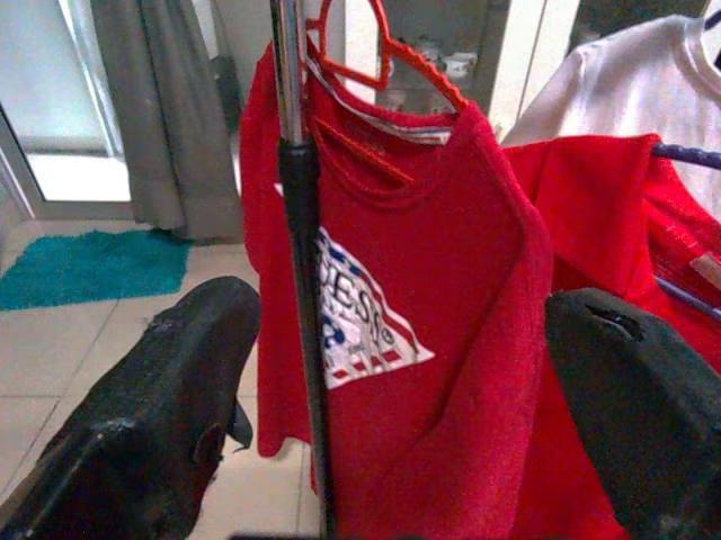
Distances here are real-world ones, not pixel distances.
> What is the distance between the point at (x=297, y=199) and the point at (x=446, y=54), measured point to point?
82.9 cm.
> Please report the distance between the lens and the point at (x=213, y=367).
7.6 cm.
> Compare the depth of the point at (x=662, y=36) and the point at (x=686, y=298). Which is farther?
The point at (x=662, y=36).
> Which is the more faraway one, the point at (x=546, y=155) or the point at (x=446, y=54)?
The point at (x=446, y=54).
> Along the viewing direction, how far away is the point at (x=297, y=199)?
34.2 cm.
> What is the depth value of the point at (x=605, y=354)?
7.8 cm.
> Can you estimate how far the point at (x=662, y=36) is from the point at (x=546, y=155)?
18.5 cm.
